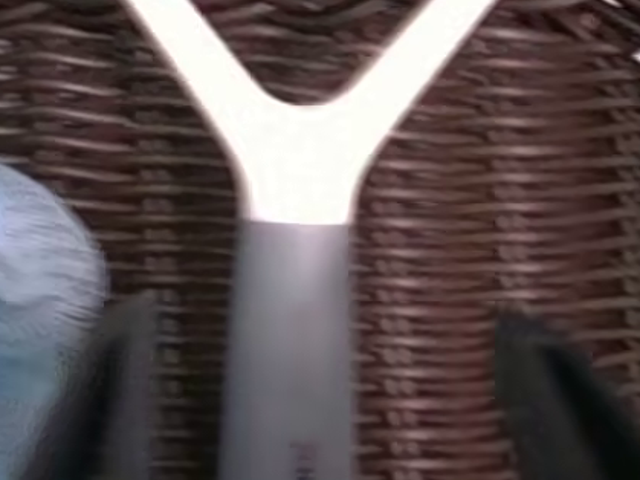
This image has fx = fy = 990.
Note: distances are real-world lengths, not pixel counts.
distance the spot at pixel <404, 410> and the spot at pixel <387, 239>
0.034 m.
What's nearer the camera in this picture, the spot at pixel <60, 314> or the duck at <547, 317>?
Not in the image.
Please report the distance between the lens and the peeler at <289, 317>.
0.154 m.
